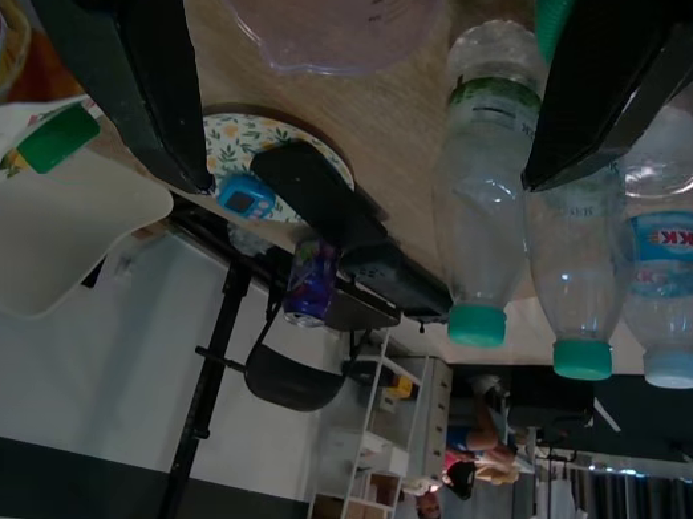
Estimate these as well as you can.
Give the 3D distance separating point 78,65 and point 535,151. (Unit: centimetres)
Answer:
8.4 centimetres
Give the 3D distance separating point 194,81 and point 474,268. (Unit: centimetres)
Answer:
21.8 centimetres
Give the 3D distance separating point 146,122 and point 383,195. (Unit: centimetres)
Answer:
49.8 centimetres
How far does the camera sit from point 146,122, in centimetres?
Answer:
7.8 centimetres
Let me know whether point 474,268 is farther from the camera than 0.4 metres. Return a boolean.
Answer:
false
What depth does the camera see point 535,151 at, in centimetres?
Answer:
10.7 centimetres
